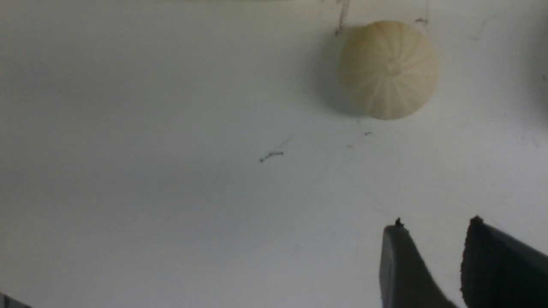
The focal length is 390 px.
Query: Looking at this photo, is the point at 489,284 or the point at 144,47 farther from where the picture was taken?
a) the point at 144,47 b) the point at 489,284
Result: a
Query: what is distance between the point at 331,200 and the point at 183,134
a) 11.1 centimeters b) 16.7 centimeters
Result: a
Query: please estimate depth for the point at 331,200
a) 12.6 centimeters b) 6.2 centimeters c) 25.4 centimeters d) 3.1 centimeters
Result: c
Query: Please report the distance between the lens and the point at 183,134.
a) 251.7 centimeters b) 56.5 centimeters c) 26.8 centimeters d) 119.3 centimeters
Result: c
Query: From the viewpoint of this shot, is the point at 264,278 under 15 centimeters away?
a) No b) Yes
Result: a
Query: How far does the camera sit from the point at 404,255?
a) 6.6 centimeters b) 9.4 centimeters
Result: b
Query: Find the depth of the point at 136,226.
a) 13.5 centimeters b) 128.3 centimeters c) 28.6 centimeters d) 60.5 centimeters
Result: c
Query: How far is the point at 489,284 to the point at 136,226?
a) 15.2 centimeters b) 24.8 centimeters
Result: b
